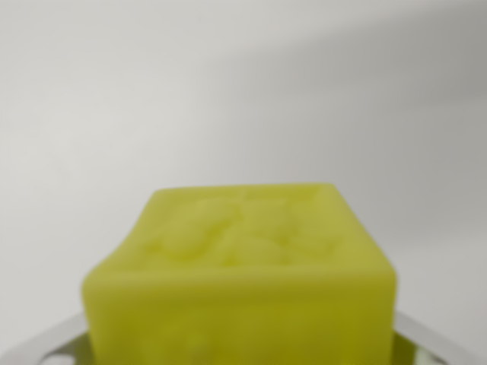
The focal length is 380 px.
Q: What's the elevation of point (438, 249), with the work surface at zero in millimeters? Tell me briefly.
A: Relative to the work surface, the height of point (438, 249) is 0 mm.
